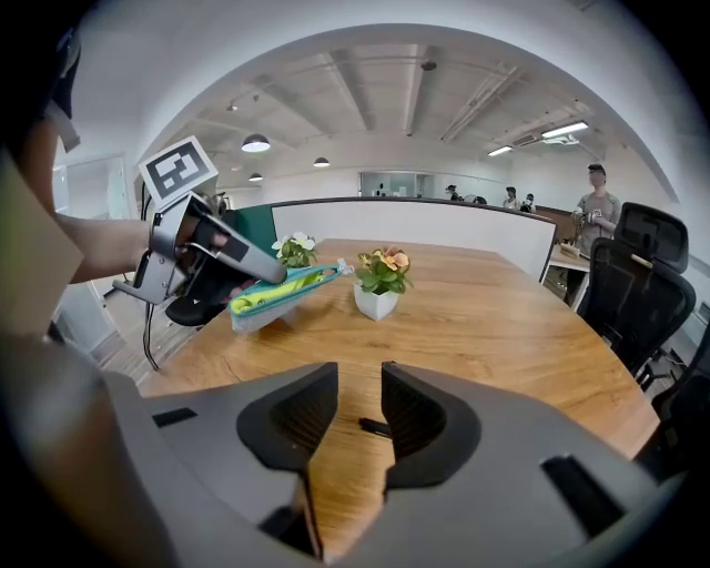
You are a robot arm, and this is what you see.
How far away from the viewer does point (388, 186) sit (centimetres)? about 514.3cm
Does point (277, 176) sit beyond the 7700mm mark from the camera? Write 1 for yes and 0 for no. 0
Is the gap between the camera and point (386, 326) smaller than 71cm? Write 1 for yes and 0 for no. 1
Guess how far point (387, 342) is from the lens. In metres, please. about 0.276m
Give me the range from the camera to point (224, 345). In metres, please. about 0.251m
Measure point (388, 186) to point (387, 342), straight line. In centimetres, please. about 593.8cm
